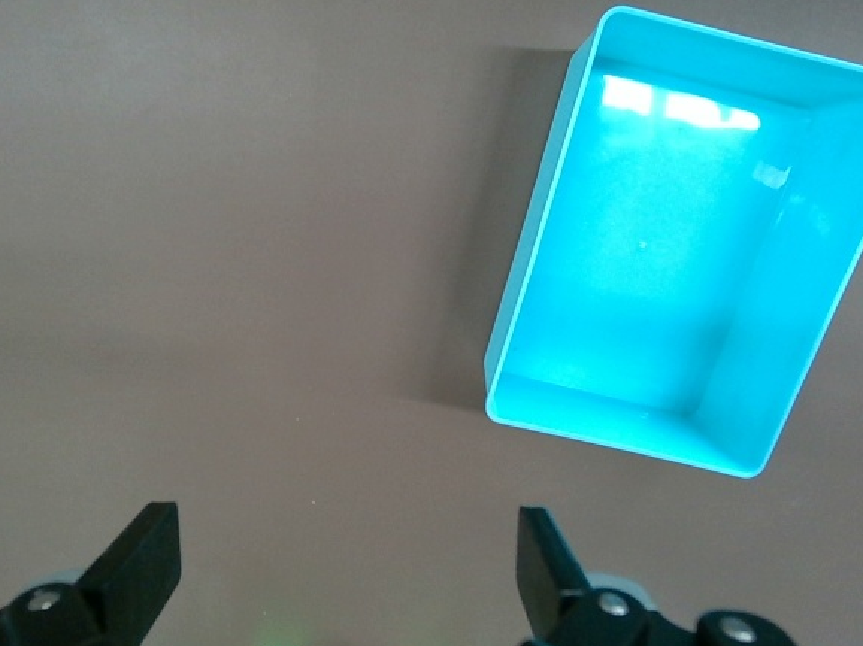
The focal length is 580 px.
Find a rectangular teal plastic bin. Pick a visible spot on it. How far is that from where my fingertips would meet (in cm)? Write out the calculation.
Where the fingertips would meet: pixel (353, 519), depth ≈ 16.4 cm
Rectangular teal plastic bin: pixel (695, 229), depth ≈ 52.6 cm
Ahead = object depth − fingertip depth = 52.6 − 16.4 = 36.2 cm
Right of the fingertips ≈ 28.9 cm
Down from the fingertips ≈ -13.4 cm
Straight-line distance = √(ahead² + right² + down²) = √(36.2² + 28.9² + (-13.4)²) = 48.2 cm
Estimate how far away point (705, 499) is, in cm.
59.6
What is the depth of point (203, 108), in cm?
51.4
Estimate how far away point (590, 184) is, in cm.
52.0
